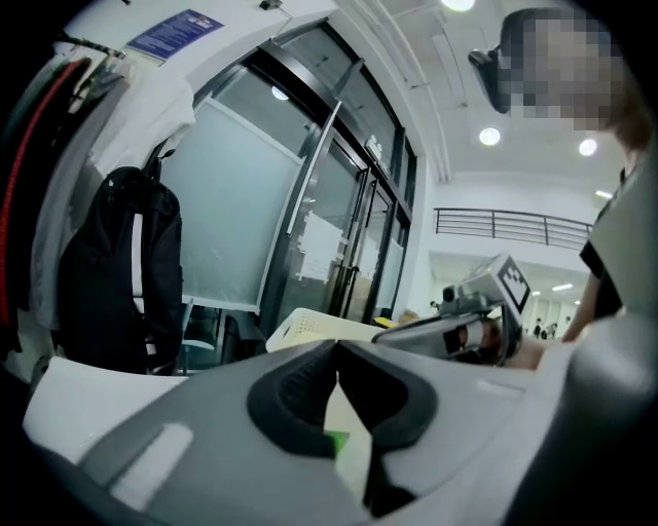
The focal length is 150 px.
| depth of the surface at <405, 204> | 275cm |
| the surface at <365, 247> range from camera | 197cm |
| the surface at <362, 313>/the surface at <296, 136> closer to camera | the surface at <296, 136> |
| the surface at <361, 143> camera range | 155cm |
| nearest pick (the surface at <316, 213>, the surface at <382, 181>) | the surface at <316, 213> |
